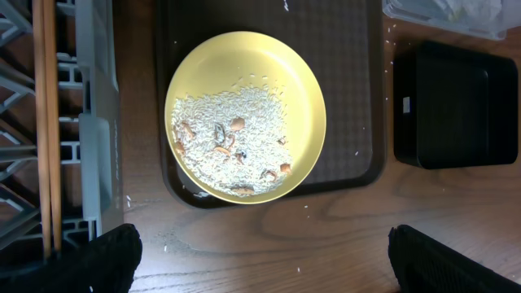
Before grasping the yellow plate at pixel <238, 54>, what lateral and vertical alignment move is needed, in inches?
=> left by 1.1 inches, up by 1.4 inches
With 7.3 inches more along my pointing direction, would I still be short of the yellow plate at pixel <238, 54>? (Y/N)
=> Y
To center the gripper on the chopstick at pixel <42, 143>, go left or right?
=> left
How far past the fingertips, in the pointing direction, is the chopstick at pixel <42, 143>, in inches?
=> ~4.7 inches
